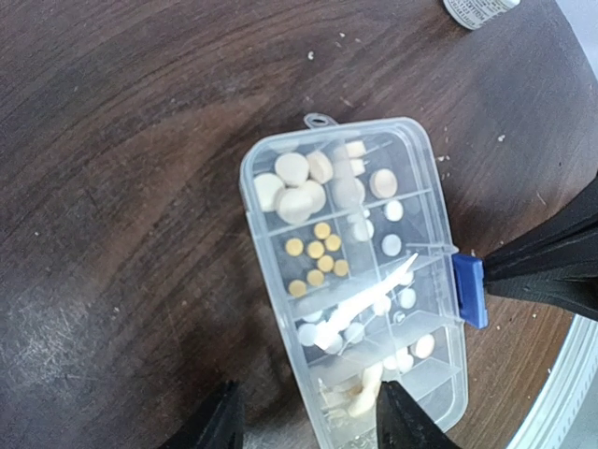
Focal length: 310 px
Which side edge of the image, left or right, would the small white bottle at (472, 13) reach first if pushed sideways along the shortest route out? Right.
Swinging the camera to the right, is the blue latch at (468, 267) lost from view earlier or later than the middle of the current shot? Later.
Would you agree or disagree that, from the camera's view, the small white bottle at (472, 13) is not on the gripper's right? Disagree.
